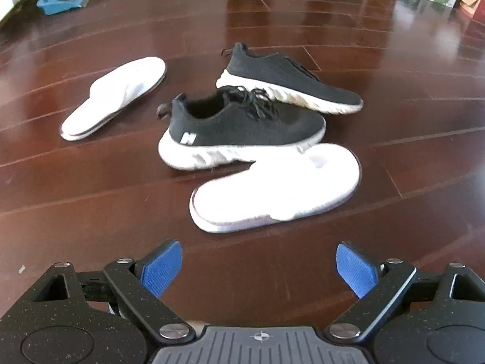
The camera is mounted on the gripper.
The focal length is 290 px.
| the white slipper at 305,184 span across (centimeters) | 10.2 |
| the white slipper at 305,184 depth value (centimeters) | 43.9 |
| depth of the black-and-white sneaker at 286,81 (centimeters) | 50.3 |
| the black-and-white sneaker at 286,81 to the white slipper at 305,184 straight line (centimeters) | 19.5 |
